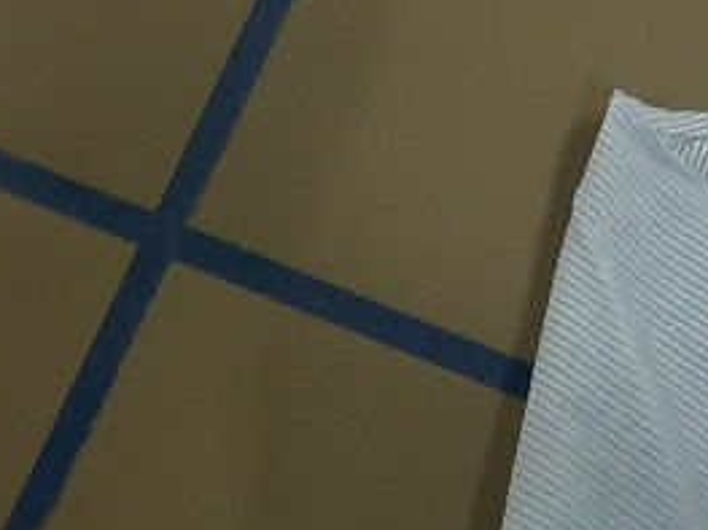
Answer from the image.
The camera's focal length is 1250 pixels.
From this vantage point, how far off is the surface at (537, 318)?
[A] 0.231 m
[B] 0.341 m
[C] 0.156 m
B
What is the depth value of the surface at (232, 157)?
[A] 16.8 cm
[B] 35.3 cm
B
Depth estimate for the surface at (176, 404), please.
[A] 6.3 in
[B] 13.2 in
B
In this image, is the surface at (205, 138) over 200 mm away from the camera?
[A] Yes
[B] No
A
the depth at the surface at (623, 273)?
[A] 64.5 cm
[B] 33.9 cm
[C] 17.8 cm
B
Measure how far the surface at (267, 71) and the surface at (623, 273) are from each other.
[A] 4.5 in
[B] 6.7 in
A
